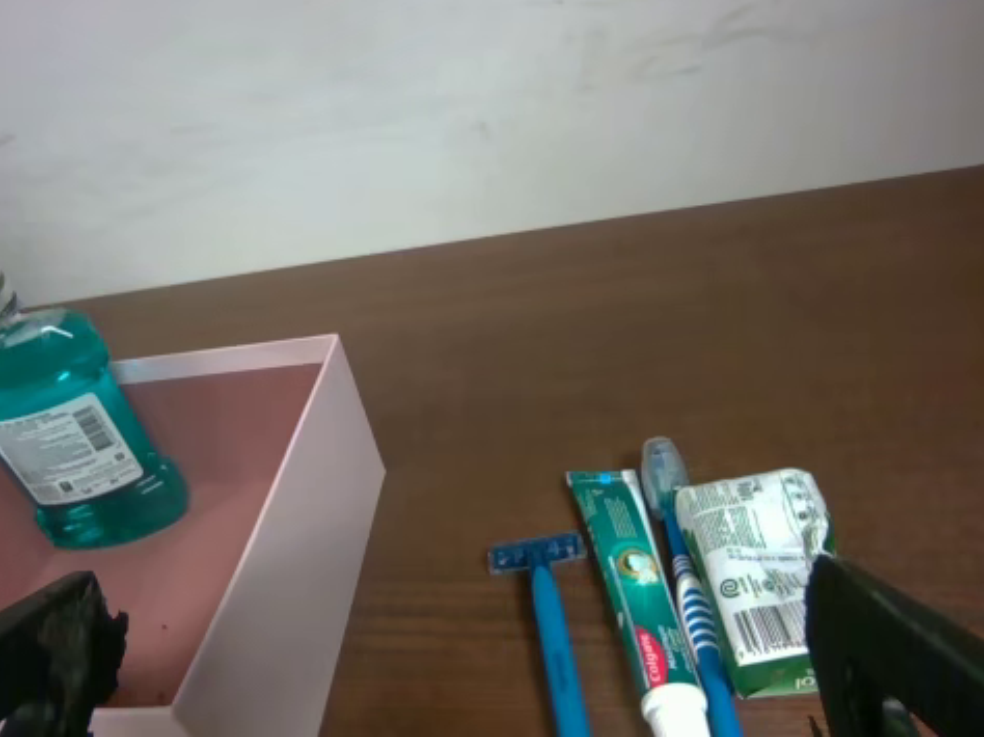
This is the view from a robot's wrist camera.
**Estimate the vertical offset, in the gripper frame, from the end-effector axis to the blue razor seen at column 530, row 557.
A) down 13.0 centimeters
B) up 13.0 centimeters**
A

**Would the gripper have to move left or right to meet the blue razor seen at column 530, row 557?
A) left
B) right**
B

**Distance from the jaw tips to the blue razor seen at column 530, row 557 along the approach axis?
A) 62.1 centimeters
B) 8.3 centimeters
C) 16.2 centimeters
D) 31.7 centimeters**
C

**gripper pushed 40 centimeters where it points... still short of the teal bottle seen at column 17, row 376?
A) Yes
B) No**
B

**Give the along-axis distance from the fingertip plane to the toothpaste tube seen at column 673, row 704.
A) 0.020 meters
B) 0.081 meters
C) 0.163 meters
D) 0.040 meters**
B

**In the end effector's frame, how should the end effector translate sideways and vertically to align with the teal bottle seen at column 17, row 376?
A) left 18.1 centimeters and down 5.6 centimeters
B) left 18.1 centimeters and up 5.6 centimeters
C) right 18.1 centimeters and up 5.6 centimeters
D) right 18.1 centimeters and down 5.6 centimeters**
A

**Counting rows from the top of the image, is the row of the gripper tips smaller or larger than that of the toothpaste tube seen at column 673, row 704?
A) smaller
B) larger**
A

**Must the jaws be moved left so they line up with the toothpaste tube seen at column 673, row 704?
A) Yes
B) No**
B

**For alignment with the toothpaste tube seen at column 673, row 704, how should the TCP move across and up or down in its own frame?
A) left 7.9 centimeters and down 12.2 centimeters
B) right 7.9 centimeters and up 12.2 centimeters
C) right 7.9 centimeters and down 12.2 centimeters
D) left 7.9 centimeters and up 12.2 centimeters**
C

